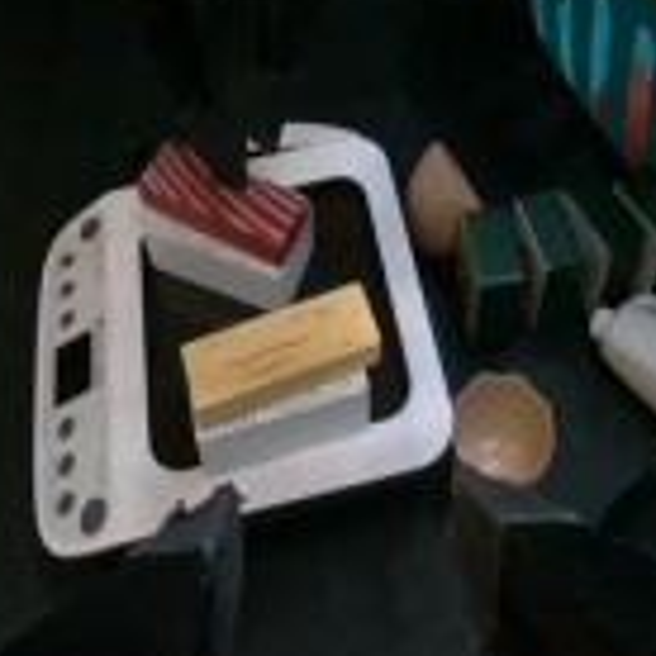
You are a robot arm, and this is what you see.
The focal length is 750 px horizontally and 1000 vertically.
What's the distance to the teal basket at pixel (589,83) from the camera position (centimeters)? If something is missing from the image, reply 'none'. none
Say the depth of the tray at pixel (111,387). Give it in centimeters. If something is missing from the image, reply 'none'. About 37.0 centimeters
